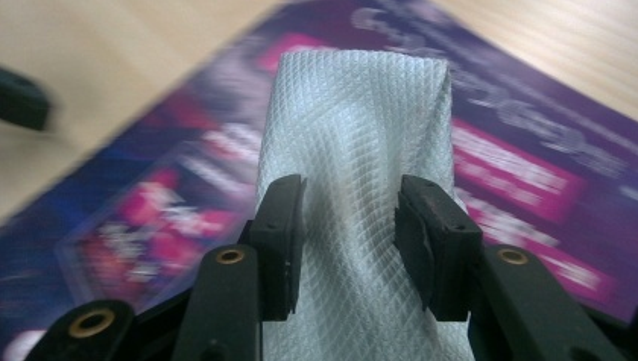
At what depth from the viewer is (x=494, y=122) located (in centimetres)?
13.6

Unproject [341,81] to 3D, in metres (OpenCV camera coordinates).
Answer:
(0.007, -0.032, 0.106)

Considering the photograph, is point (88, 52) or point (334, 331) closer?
point (334, 331)

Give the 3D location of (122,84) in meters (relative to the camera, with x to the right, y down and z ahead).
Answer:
(-0.092, -0.045, 0.154)

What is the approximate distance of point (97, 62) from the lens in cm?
16.1

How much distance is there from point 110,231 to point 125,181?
0.062 ft

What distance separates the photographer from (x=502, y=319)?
0.182 ft

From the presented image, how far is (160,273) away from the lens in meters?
0.107

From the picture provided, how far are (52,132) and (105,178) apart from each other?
1.88 inches

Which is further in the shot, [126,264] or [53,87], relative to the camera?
[53,87]

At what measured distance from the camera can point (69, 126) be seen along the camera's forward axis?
5.67 inches

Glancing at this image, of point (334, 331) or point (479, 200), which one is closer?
point (334, 331)

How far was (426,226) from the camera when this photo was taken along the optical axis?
0.250 ft

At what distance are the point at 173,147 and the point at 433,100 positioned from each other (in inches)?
3.77

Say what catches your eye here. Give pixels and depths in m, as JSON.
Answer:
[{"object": "blurred cover", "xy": [517, 167], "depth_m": 0.127}, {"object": "cloth", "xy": [356, 113], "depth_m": 0.102}]

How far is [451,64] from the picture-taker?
14.7 cm

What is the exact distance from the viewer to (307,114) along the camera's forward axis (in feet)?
0.334

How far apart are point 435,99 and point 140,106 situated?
126 mm
